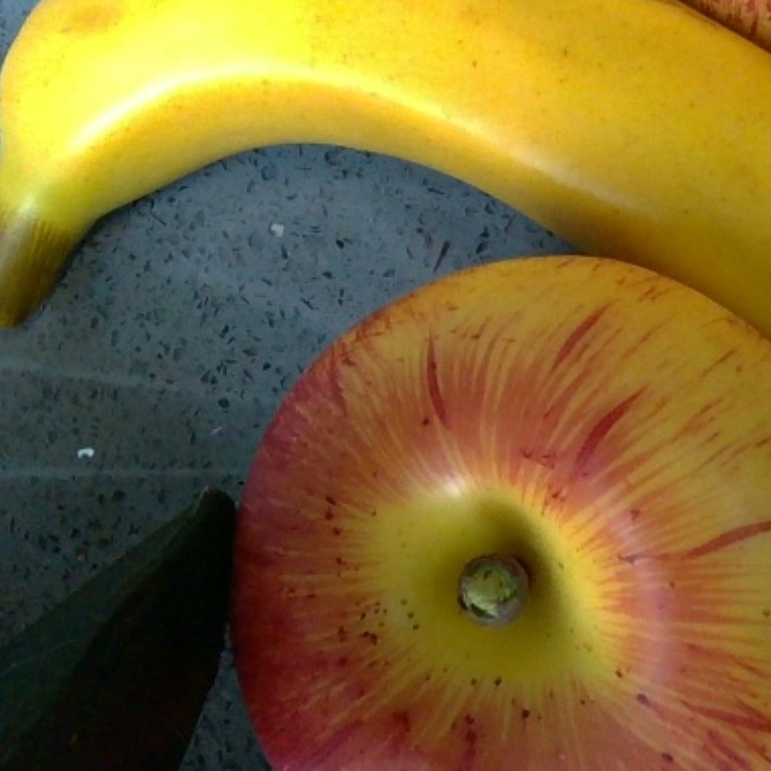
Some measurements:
Query: Should a centred tool travel away from or towards the right side of the frame to grab the apple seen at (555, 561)?
Result: towards
Query: Someone ordered these by distance from the lens, farthest first: the banana, then the apple. Is that wrong or correct?
Result: correct
Query: For a time-of-flight sensor at the lens, would the apple or the banana return its echo earlier? Answer the banana or the apple.
Result: the apple
